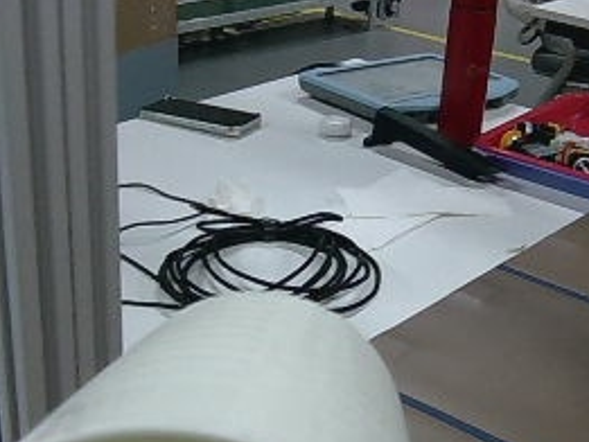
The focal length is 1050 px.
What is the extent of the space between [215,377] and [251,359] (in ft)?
0.04

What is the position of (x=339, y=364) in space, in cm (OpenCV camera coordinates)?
(0.8, 2.6, 18.7)

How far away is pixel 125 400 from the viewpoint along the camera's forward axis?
0.16 m

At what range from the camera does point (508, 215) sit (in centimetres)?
124.8

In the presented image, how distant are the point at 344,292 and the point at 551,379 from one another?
31.2cm

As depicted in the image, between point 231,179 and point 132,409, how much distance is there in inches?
45.79

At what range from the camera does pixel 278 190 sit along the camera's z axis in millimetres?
1283

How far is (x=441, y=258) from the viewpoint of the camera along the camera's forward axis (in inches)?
44.60

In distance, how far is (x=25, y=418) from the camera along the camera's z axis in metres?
0.54

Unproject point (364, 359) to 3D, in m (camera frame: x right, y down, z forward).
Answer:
(0.013, 0.027, 0.200)

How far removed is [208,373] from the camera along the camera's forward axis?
16.7 cm

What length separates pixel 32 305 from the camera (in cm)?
51.7

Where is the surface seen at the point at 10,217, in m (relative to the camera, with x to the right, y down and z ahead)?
(-0.131, -0.001, 0.494)

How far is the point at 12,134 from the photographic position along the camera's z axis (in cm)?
47.8

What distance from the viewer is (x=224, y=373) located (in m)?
0.17
